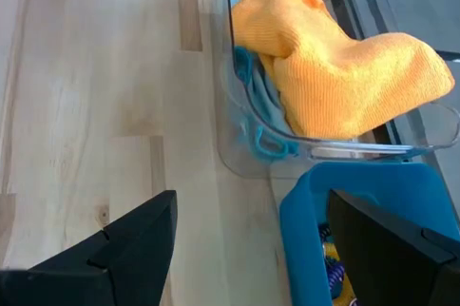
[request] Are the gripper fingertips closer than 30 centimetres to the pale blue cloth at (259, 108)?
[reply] Yes.
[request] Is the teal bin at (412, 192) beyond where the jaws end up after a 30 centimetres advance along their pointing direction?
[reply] No.
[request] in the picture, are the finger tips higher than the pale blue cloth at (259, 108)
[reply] No.
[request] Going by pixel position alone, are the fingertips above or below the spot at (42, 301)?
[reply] Above.
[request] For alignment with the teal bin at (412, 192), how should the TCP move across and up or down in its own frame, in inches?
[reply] 5.8 to the right, 2.7 down
